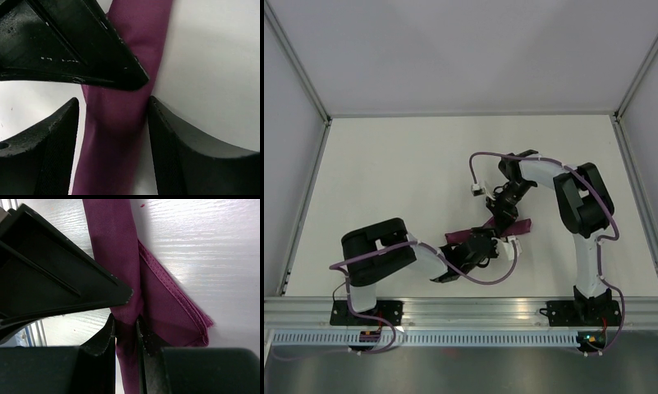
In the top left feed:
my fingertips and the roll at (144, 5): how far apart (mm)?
Approx. 63 millimeters.
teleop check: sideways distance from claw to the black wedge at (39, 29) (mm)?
Left: 33 millimeters.
